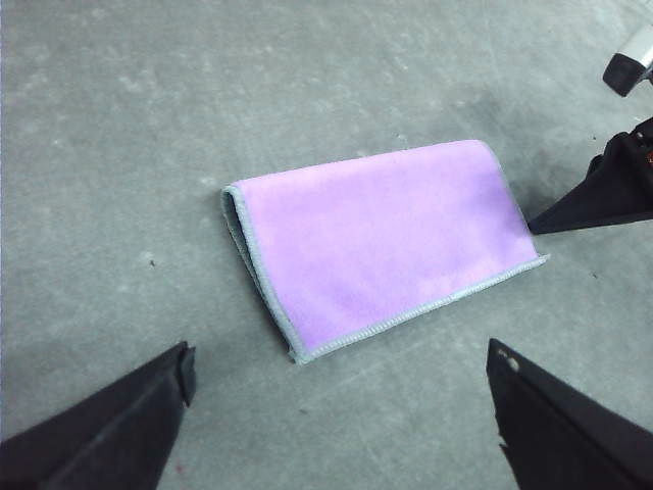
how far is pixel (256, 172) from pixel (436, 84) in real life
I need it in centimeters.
22.1 cm

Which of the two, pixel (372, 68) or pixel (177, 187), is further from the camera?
pixel (372, 68)

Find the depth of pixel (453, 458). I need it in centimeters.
27.8 cm

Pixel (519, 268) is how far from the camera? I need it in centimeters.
36.4 cm

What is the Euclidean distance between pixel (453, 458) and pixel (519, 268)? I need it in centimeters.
15.7 cm

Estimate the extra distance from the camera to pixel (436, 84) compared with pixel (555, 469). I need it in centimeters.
35.7 cm

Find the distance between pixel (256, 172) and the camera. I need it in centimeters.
33.0 cm

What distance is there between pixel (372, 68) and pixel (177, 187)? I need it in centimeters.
22.4 cm

